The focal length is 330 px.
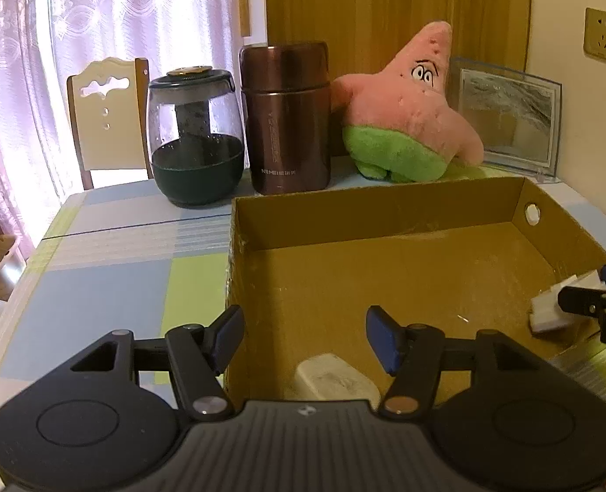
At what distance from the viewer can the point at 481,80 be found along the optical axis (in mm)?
435

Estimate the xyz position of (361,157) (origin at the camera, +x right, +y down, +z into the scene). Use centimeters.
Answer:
(7.9, -11.8, 42.4)

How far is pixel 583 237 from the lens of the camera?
0.784ft

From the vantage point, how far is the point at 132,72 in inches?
31.30

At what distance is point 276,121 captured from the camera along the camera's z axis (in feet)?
1.189

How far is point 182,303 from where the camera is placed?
275 mm

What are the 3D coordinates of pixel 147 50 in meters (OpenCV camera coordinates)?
(-0.600, -0.743, 0.988)

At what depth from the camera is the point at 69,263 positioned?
0.311m

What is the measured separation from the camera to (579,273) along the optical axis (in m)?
0.246

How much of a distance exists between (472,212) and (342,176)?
0.193 metres

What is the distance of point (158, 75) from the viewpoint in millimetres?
1049

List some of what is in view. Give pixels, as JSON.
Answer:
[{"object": "soap", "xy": [333, 377]}]

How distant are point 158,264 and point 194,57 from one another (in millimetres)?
1071

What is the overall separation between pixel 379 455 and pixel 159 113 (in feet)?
1.284

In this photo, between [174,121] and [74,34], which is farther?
[74,34]

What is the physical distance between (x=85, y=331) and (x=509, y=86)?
0.672 m

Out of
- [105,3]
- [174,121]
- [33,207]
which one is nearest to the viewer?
[174,121]

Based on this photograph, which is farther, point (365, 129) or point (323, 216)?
point (365, 129)
